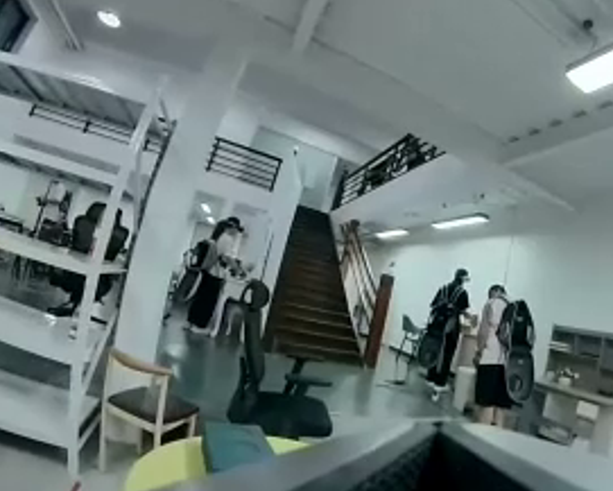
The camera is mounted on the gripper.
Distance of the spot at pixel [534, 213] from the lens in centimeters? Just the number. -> 345
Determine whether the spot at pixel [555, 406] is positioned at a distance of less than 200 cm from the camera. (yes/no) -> no
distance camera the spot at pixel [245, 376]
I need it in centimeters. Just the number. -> 186
